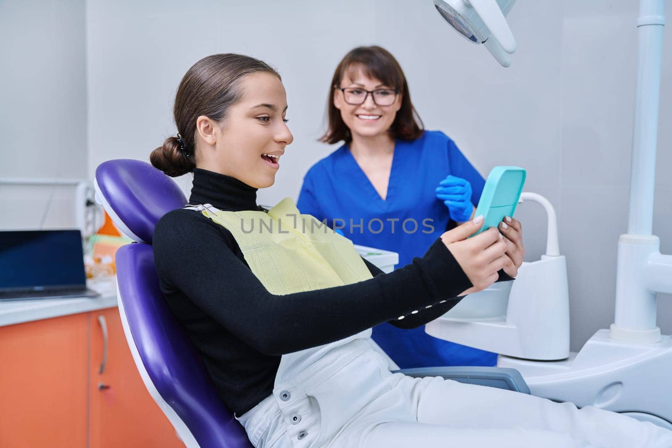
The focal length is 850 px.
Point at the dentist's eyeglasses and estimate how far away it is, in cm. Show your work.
Pixel: (375, 94)
Edges: (336, 88), (396, 97)
Size in pixels = sqrt((396 - 336)^2 + (97 - 88)^2) = 61 px
Real size: about 13.6 cm
Distance = focal length * real size / size in pixels = 850 * 13.6 / 61 = 189.5 cm
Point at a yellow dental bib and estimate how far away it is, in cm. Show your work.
Pixel: (292, 248)
Edges: (202, 212), (369, 278)
Size in pixels = sqrt((369 - 202)^2 + (278 - 212)^2) = 180 px
Real size: about 29.9 cm
Distance = focal length * real size / size in pixels = 850 * 29.9 / 180 = 141.2 cm
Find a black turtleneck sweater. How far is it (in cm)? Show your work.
Pixel: (265, 316)
Edges: (161, 284), (456, 303)
Size in pixels = sqrt((456 - 161)^2 + (303 - 284)^2) = 296 px
Real size: about 43.1 cm
Distance = focal length * real size / size in pixels = 850 * 43.1 / 296 = 123.8 cm
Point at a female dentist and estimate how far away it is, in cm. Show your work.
Pixel: (391, 186)
Edges: (353, 49), (439, 363)
Size in pixels = sqrt((439 - 353)^2 + (363 - 49)^2) = 326 px
Real size: about 74.7 cm
Distance = focal length * real size / size in pixels = 850 * 74.7 / 326 = 194.8 cm
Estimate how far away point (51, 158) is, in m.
2.331
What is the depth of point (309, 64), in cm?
227.6
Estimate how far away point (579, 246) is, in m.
2.042
